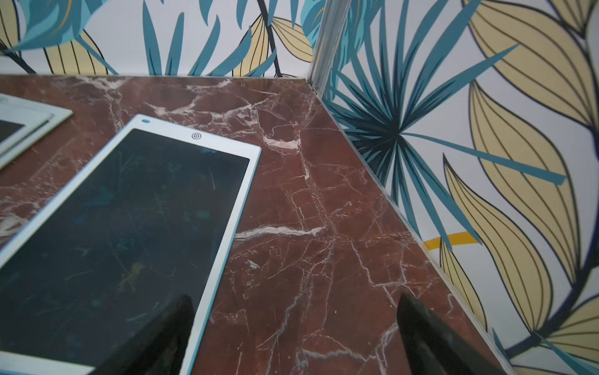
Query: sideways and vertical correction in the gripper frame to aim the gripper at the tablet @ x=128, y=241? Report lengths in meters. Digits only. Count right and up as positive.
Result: -0.170, -0.055
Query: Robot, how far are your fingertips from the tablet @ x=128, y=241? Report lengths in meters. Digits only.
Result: 0.207
